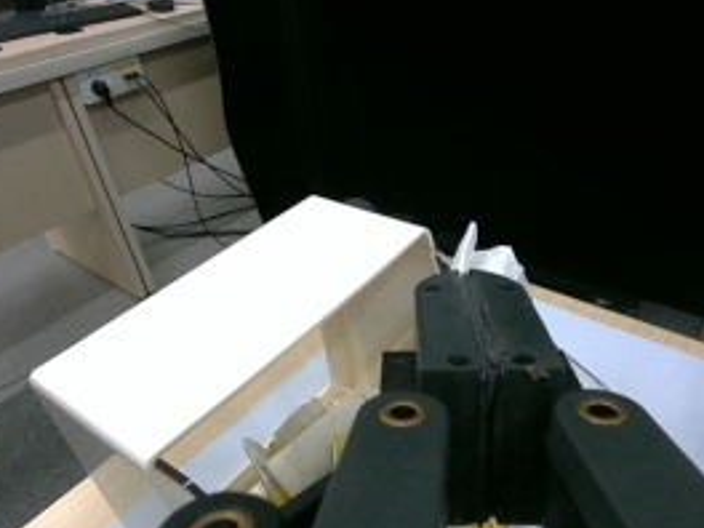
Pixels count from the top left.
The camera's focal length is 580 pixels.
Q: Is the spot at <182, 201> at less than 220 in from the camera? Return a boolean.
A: True
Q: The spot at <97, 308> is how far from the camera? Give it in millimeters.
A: The depth is 1804 mm.
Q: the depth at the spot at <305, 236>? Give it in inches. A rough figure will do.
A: Estimated at 9 in.
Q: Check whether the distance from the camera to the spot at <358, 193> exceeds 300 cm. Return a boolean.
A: False
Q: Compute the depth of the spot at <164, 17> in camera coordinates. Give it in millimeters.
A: 1574 mm, roughly.
